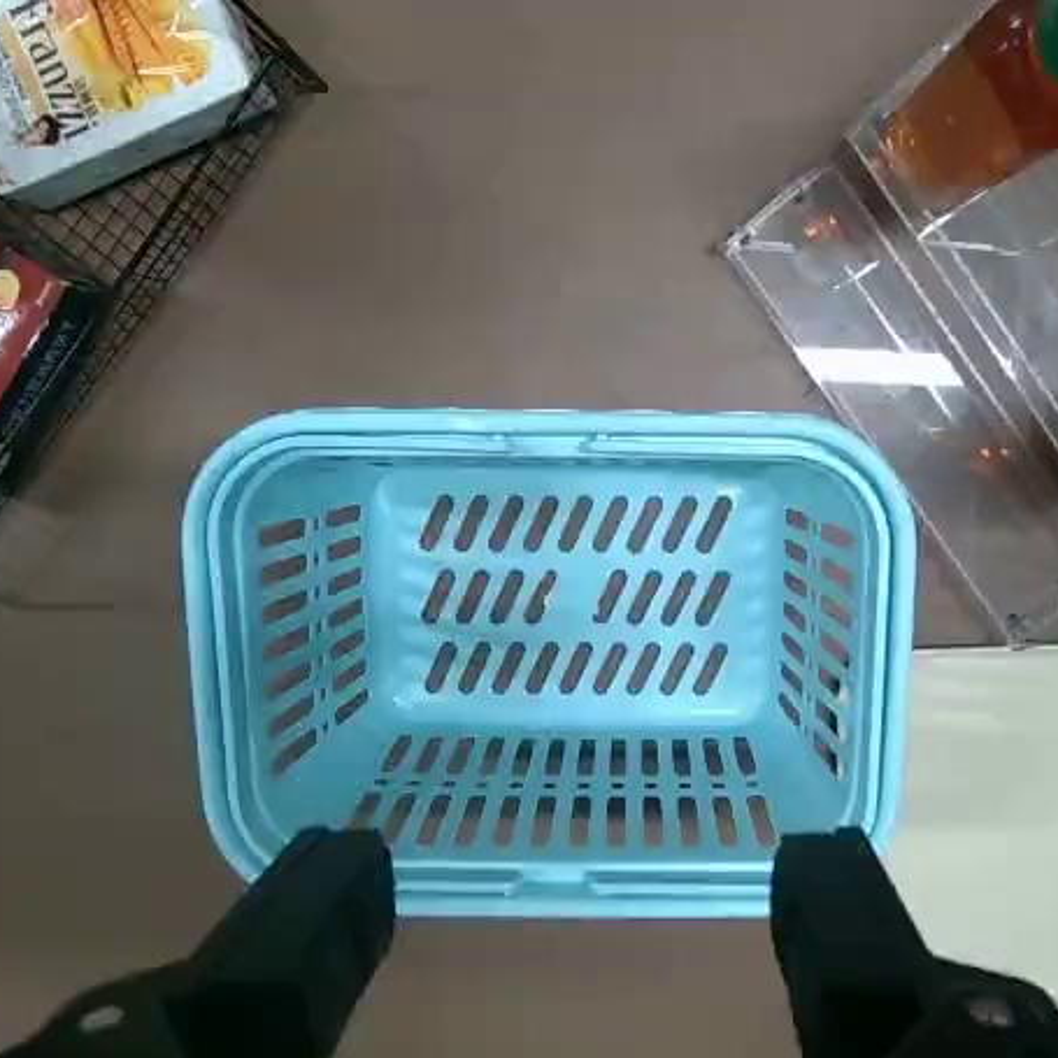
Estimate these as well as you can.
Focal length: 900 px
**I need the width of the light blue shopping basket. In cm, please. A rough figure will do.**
32

